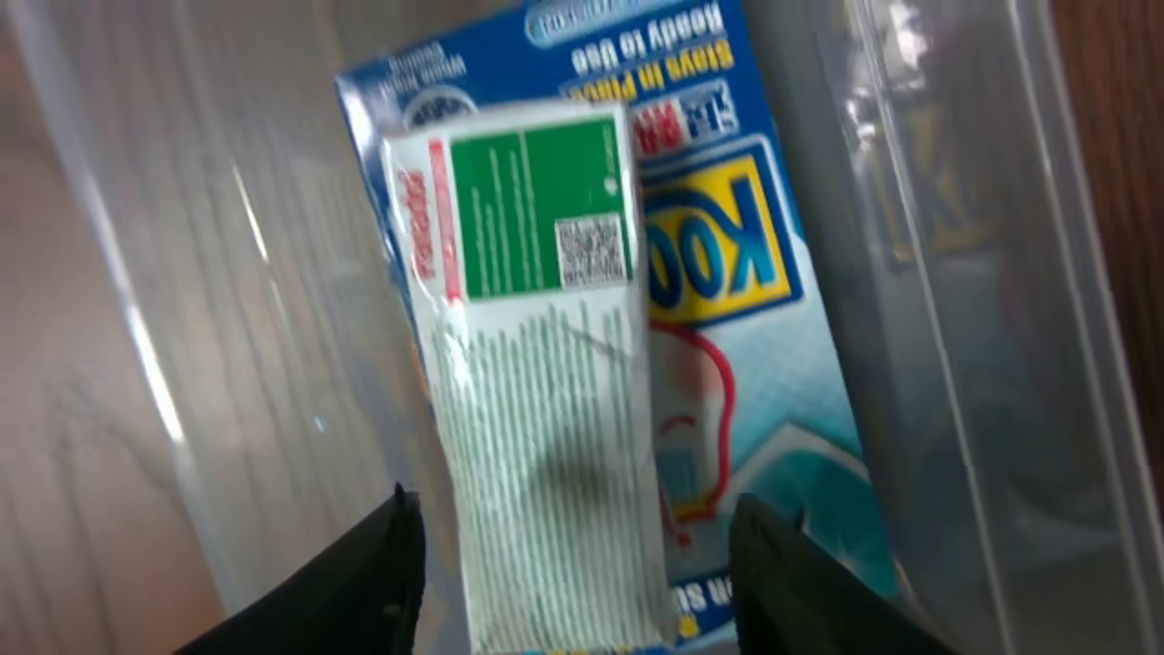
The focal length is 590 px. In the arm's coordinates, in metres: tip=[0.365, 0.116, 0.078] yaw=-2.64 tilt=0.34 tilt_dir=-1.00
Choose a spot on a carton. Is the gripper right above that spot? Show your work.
Carton: at (746, 239)
Spot straight below the gripper: (580, 479)
Offset right in the image ≈ 0.039 m
Offset up in the image ≈ 0.050 m
Image right, in the arm's axes = (cos(yaw), sin(yaw)) = (cos(-2.64), sin(-2.64)) = (-0.877, -0.481)
Image up, in the arm's axes = (-sin(yaw), cos(yaw)) = (0.481, -0.877)
Move = offset right × image right + offset up × image up = 0.039 × (-0.877, -0.481) + 0.050 × (0.481, -0.877) = (-0.010, -0.063) m
New position = tip + move = (0.365, 0.116) + (-0.010, -0.063) = (0.355, 0.053) m
Length of the move = √((-0.010)² + (-0.063)²) = 0.064 m
Lined up (within 0.02 m)? 0.064 ≥ 0.02, so no
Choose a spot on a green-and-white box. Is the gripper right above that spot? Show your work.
Green-and-white box: at (537, 366)
Spot straight below the gripper: (580, 479)
Offset right in the image ≈ -0.009 m
Offset up in the image ≈ 0.023 m
Image right, in the arm's axes = (cos(yaw), sin(yaw)) = (cos(-2.64), sin(-2.64)) = (-0.877, -0.481)
Image up, in the arm's axes = (-sin(yaw), cos(yaw)) = (0.481, -0.877)
Move = offset right × image right + offset up × image up = -0.009 × (-0.877, -0.481) + 0.023 × (0.481, -0.877) = (0.019, -0.016) m
New position = tip + move = (0.365, 0.116) + (0.019, -0.016) = (0.384, 0.100) m
Length of the move = √(0.019² + (-0.016)²) = 0.025 m
Lined up (within 0.02 m)? 0.025 ≥ 0.02, so no
